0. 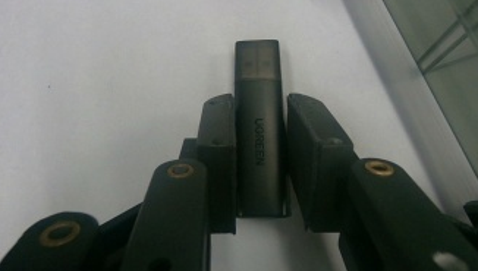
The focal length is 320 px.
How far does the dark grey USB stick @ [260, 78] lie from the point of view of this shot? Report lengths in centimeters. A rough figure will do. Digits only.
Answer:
10
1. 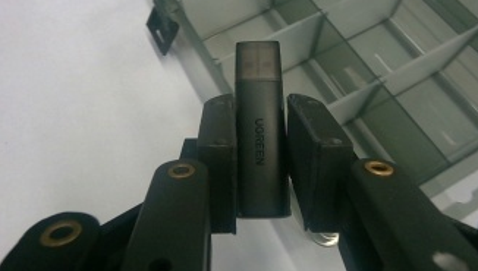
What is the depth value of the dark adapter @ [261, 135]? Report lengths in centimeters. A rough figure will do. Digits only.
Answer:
10
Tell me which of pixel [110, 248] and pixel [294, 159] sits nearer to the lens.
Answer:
pixel [110, 248]
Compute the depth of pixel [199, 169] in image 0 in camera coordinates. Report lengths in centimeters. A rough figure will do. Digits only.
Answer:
7
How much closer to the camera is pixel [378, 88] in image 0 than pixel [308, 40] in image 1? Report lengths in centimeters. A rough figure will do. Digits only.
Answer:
7
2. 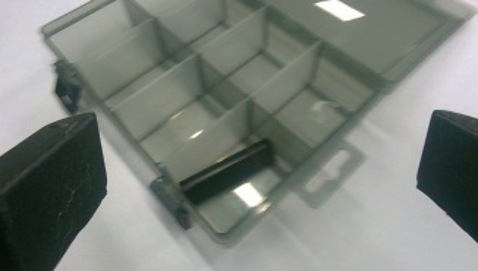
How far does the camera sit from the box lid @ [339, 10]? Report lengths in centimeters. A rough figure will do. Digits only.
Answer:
27
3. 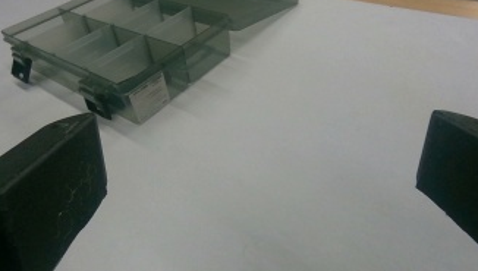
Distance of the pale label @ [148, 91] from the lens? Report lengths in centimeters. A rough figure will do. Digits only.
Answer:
25
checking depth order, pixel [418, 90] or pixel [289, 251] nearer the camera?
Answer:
pixel [289, 251]
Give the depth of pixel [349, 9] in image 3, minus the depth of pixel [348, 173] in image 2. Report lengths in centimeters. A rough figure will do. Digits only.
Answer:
17
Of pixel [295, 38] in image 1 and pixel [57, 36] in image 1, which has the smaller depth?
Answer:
pixel [295, 38] in image 1
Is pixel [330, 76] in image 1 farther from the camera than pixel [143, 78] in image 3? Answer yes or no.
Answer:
no
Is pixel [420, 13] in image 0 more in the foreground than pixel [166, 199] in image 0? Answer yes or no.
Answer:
no
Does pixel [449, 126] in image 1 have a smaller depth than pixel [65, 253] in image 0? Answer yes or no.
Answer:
no
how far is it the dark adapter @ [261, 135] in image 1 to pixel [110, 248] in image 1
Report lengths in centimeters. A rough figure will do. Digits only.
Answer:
5
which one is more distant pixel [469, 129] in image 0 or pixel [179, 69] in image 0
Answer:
pixel [179, 69] in image 0
